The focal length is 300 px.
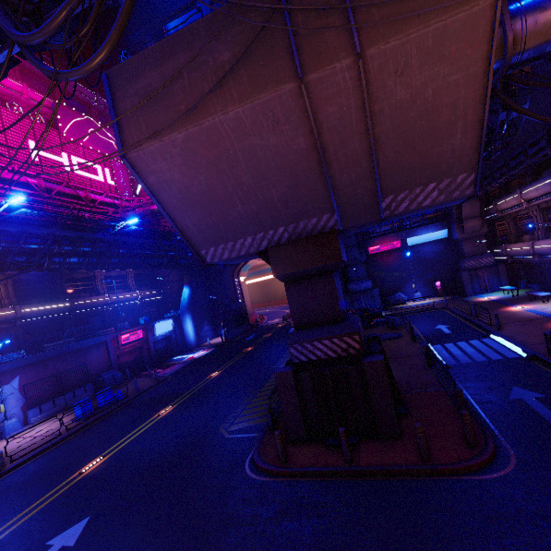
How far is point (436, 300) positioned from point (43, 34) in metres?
37.3

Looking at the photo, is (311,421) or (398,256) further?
(398,256)

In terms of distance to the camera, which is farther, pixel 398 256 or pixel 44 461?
pixel 398 256

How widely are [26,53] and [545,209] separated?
33206mm

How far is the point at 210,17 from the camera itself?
818cm

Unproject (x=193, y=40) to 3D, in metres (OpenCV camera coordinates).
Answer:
(-2.30, -6.55, 8.36)

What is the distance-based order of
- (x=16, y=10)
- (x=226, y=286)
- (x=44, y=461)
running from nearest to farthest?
(x=16, y=10) < (x=44, y=461) < (x=226, y=286)

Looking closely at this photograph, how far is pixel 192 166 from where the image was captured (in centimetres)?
931

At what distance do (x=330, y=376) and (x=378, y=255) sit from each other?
30777 millimetres

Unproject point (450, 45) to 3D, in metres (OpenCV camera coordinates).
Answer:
(4.02, -5.26, 6.93)

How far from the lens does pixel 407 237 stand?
36406 mm

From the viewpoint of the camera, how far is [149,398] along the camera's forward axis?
836 inches

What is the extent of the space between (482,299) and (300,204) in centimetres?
2775

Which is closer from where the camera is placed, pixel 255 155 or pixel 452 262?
pixel 255 155

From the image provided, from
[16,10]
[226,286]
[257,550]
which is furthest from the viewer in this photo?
[226,286]

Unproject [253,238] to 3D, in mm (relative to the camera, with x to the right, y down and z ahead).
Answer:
(-853, -1390, 11260)

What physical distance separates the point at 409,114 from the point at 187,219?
7.63 meters

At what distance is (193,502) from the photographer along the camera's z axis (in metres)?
9.15

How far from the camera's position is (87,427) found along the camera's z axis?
705 inches

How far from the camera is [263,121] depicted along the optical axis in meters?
8.27

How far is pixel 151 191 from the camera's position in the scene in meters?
10.0

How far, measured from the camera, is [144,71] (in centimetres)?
886

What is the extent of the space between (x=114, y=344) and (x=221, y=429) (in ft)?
66.5
